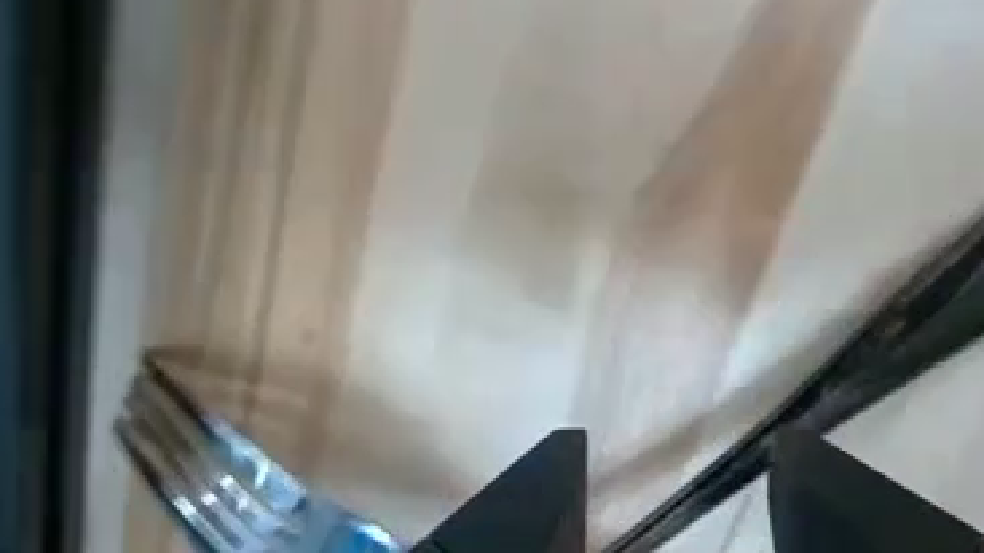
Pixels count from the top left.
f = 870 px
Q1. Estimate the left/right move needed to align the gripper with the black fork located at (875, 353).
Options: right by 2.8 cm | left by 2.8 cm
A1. right by 2.8 cm

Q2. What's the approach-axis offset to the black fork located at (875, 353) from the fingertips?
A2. 2.1 cm

